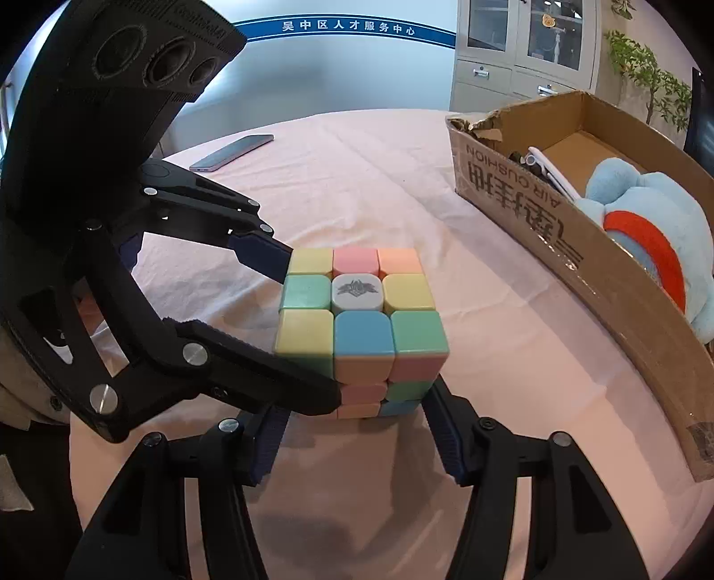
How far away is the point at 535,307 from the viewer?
6.53 inches

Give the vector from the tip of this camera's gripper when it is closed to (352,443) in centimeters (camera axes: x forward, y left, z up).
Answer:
(-1.6, 0.3, -3.3)

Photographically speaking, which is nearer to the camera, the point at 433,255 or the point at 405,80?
the point at 433,255

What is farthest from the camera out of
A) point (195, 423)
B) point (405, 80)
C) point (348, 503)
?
point (405, 80)

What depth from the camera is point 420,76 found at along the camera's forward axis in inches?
44.54

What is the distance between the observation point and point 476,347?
0.15m

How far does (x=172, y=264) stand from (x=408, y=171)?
0.920 feet

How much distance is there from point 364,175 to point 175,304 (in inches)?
9.42

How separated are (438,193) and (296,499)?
288 mm

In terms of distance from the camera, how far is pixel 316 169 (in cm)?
31.1

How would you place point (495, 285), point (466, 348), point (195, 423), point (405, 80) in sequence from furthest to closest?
point (405, 80)
point (495, 285)
point (466, 348)
point (195, 423)

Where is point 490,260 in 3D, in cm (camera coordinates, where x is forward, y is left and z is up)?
(19.8, -10.7, 2.7)

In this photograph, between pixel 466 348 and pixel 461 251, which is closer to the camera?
pixel 466 348

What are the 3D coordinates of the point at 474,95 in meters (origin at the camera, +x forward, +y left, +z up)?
(1.044, -0.618, 1.037)

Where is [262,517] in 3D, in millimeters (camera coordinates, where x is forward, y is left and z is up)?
(86, 42, -100)

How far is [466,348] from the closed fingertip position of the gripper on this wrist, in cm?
6.5

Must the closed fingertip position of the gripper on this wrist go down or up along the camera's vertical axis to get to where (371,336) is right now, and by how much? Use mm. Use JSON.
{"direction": "up", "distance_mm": 24}

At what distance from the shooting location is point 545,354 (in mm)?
140

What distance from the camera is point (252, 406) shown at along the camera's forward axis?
7.1 centimetres

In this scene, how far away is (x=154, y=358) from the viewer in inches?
2.05

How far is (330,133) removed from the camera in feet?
1.41

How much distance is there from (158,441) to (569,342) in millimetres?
226

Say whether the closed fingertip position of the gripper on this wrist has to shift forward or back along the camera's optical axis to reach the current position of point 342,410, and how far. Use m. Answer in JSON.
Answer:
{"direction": "back", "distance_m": 0.020}

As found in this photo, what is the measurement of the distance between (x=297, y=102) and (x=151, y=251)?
4.562 feet

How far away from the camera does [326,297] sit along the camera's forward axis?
3.75 inches

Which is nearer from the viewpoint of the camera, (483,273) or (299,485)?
(299,485)

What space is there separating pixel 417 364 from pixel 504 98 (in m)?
1.42
